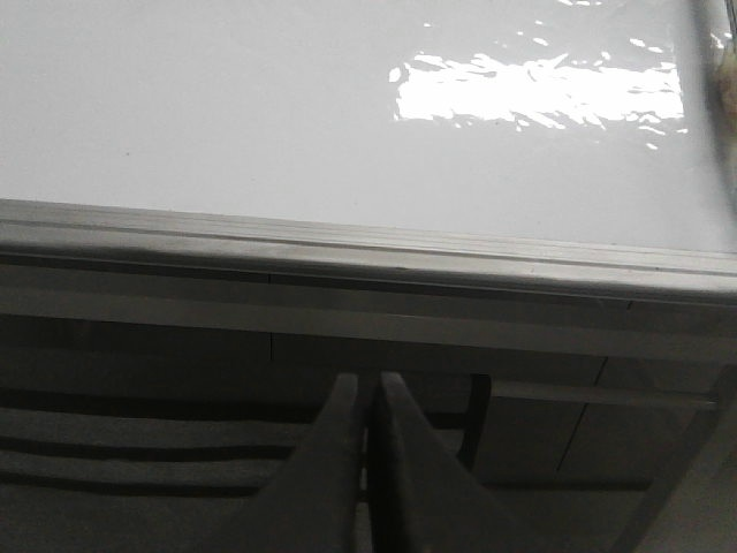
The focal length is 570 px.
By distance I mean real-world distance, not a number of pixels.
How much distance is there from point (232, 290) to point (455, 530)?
0.203 m

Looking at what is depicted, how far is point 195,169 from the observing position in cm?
24.9

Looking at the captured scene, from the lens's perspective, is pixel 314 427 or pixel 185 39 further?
pixel 185 39

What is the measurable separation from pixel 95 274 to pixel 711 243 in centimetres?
26.7

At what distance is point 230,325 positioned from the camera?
10.87 inches

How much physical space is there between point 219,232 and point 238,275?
2.0 centimetres

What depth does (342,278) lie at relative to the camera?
0.792 ft

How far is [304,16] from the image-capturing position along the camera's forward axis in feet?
0.856

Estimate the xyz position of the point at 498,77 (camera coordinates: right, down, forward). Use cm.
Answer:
(5.8, -8.0, 25.9)

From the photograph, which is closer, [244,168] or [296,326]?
[244,168]

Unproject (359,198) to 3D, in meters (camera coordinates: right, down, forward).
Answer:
(-0.004, -0.024, 0.249)

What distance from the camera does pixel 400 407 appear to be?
0.305 feet

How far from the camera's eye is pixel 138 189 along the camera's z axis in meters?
0.246

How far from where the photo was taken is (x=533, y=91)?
0.847 feet

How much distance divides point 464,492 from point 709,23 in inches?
10.89

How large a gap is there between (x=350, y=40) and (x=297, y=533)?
0.236m

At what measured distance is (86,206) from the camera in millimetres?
243

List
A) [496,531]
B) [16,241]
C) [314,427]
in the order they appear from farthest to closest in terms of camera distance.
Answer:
[16,241] > [314,427] > [496,531]

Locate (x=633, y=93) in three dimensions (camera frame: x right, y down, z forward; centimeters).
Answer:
(11.9, -7.2, 25.8)

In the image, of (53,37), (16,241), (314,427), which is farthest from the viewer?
(53,37)

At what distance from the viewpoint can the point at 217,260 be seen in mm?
236

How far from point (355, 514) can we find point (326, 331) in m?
0.201

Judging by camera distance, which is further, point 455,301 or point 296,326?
point 296,326
